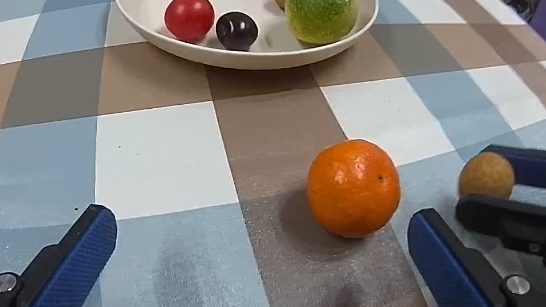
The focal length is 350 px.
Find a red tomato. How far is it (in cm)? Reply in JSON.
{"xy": [187, 18], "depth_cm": 21.0}
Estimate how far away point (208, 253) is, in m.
0.135
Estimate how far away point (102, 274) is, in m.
0.122
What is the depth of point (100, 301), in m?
0.114
